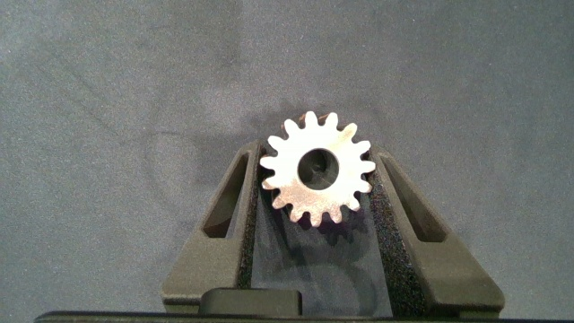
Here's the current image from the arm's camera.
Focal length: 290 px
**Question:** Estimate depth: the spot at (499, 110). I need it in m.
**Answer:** 0.139 metres.

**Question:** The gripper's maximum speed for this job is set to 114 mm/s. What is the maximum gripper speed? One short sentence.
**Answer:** The maximum gripper speed is 114 mm/s.

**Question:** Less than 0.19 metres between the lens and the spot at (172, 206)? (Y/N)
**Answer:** Y.

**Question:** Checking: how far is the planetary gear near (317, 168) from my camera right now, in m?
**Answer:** 0.123 metres.

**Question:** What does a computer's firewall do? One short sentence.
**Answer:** A firewall monitors network traffic and blocks connections that break its security rules.

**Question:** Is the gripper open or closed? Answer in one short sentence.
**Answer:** The gripper is partly open, with its fingers on either side of a gear.

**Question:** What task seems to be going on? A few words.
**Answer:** Gripping a metal gear

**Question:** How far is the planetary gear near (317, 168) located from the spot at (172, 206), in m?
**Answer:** 0.064 metres.

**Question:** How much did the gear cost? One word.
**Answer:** Unknown

